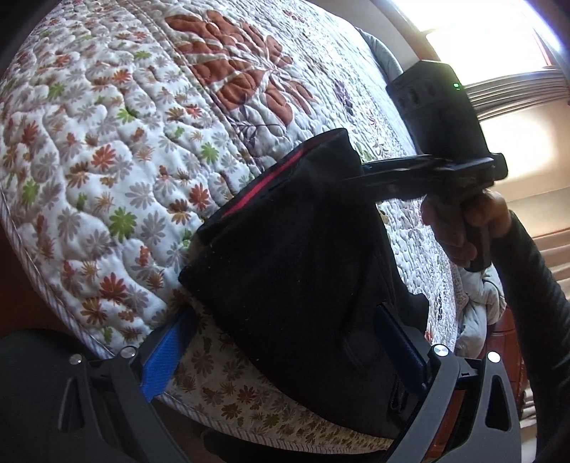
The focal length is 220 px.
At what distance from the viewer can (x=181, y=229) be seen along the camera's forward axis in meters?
0.100

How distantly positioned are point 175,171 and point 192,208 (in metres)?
0.023

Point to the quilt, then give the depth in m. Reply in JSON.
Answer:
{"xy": [107, 160], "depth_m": 0.073}

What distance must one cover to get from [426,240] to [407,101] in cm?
45.8

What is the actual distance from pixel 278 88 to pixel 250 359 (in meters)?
0.227

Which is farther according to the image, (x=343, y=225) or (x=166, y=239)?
(x=343, y=225)

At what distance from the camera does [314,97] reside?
0.216 meters

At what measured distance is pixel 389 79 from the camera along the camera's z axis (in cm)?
87.0

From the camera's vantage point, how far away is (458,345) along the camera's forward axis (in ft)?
2.189

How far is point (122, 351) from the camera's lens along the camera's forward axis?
0.199 feet

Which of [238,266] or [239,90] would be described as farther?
[239,90]

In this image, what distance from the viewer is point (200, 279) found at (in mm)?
90

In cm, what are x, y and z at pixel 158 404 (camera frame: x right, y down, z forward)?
(-6.8, 8.7, 7.8)

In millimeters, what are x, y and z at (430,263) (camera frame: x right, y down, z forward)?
(376, 52, 472)

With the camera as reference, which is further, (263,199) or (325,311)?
(325,311)

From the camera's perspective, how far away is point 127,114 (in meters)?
0.081

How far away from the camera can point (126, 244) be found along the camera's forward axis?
7.8 centimetres

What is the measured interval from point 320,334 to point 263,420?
0.077m
